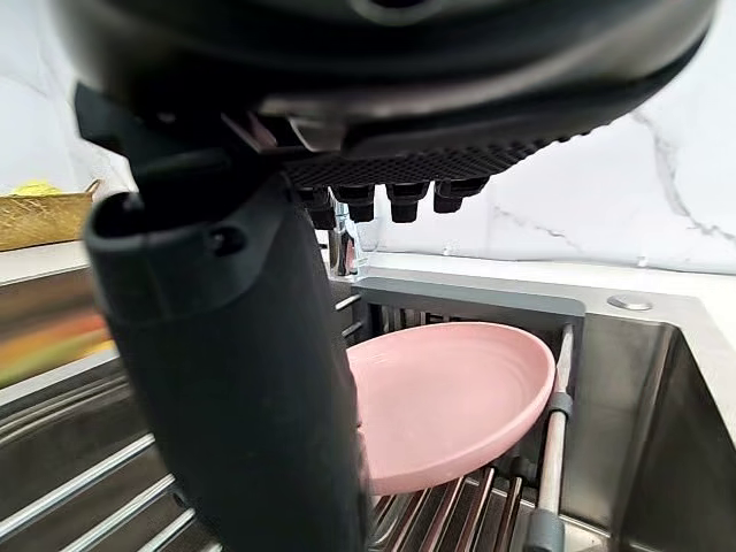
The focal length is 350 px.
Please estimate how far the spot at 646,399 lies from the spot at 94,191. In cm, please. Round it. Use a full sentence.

Going straight from the spot at 646,399 to the spot at 94,191 covers 116 centimetres.

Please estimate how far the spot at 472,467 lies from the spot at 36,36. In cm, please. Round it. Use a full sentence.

Going straight from the spot at 472,467 to the spot at 36,36 covers 128 centimetres.

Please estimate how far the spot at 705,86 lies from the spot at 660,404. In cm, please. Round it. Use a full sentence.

Going straight from the spot at 705,86 to the spot at 660,404 covers 30 centimetres.

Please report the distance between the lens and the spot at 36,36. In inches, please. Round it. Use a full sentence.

The distance between the lens and the spot at 36,36 is 32 inches.

